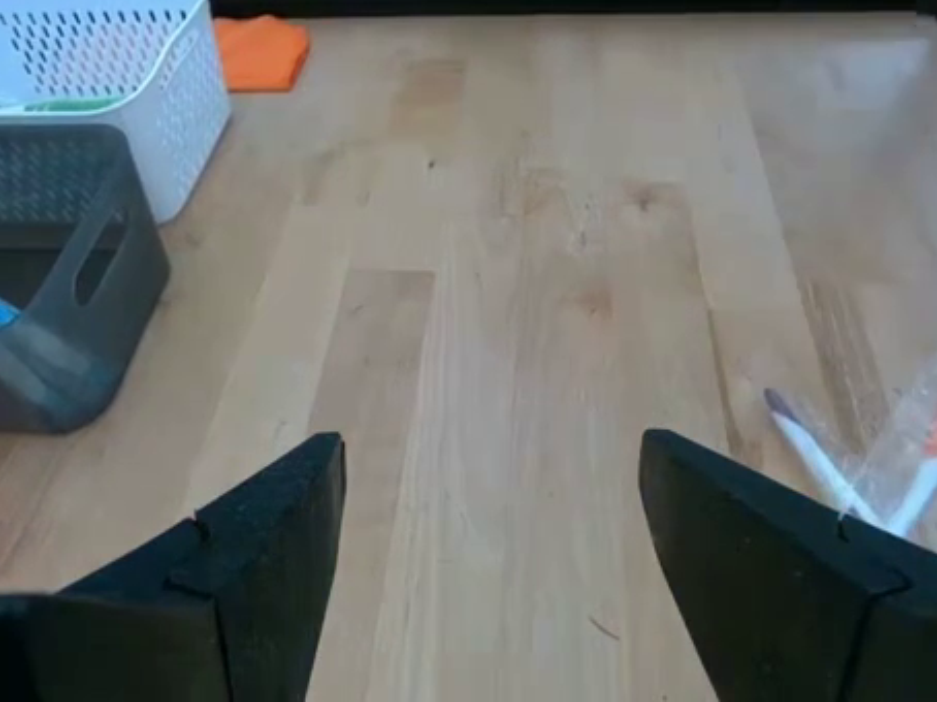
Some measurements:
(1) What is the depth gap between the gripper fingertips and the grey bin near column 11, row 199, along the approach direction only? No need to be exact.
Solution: about 11 inches
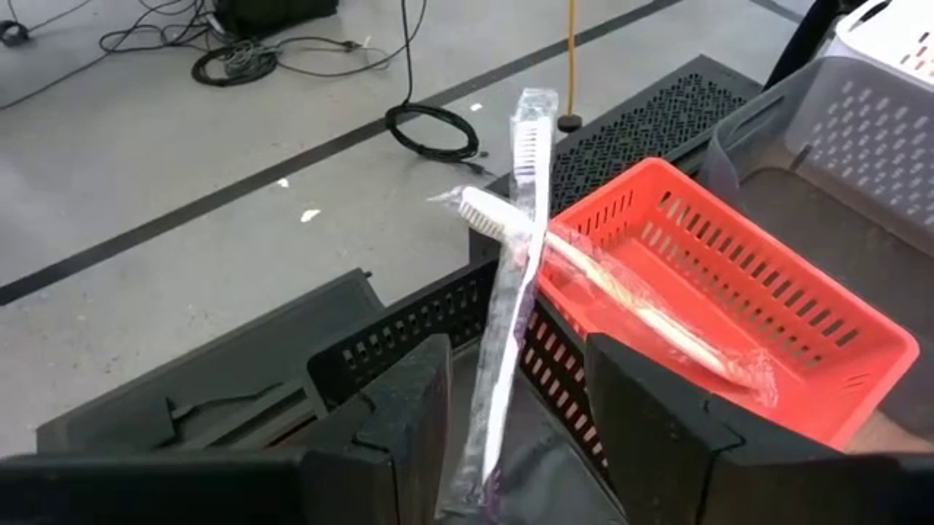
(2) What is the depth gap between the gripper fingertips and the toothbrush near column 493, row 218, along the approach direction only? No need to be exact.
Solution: about 5 inches
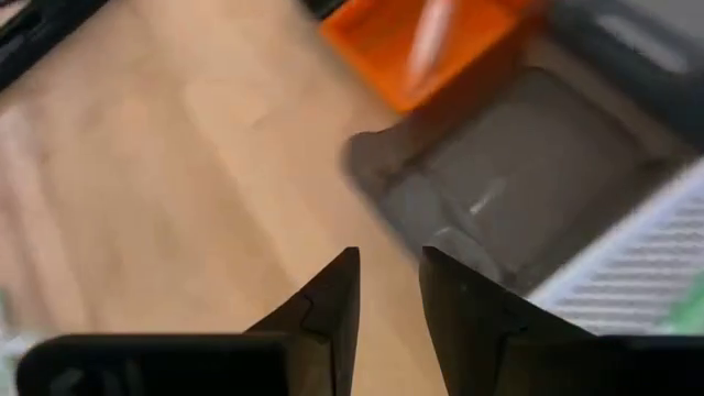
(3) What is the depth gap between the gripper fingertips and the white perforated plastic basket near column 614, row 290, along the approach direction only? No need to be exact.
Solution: about 2 inches
